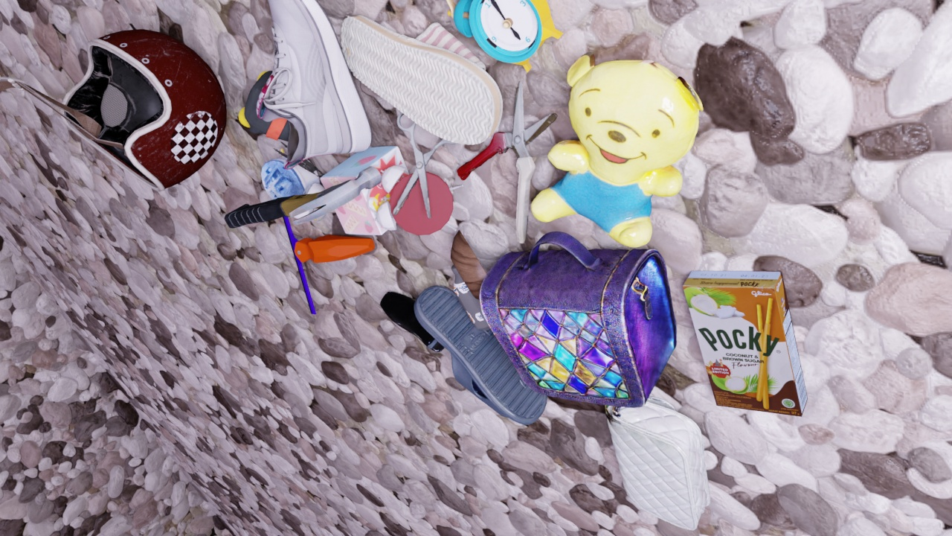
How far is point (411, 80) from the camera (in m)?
0.796
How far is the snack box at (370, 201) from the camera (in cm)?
97.0
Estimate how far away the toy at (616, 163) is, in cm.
71.5
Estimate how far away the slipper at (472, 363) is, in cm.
107.2
